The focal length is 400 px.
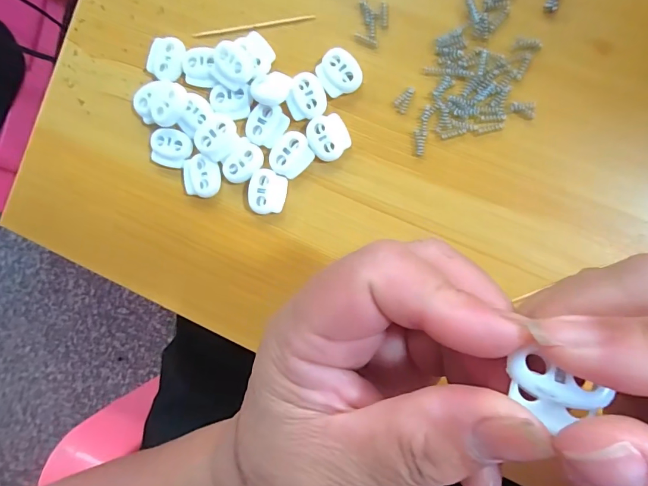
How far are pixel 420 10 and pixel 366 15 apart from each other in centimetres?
2.6

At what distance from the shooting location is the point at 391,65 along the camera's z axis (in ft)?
0.627

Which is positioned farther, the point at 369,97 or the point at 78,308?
the point at 78,308

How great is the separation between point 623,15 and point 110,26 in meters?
0.251

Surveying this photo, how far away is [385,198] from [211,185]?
0.290ft

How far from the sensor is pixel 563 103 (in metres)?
0.176

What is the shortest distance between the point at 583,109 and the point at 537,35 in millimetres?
40

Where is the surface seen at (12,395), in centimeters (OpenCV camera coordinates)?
(-68.7, 33.9, 90.9)

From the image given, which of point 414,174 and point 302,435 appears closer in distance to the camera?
point 302,435

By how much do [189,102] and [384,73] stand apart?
3.85 inches

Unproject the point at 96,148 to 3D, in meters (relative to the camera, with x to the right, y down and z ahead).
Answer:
(-0.121, -0.050, 0.220)

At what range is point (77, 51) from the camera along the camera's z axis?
22.5 cm

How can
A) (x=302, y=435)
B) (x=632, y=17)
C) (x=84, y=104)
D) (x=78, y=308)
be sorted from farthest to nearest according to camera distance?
(x=78, y=308), (x=84, y=104), (x=632, y=17), (x=302, y=435)

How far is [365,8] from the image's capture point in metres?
0.191

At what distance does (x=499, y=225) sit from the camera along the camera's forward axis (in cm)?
18.3

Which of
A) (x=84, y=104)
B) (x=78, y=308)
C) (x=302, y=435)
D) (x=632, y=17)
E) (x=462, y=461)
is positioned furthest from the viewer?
(x=78, y=308)

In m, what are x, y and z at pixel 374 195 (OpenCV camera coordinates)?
(0.025, -0.023, 0.193)

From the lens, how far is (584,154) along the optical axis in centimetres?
17.6

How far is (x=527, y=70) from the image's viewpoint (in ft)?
0.586

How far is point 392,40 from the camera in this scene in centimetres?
19.1

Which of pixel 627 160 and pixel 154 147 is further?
pixel 154 147

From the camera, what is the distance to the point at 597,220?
176 millimetres
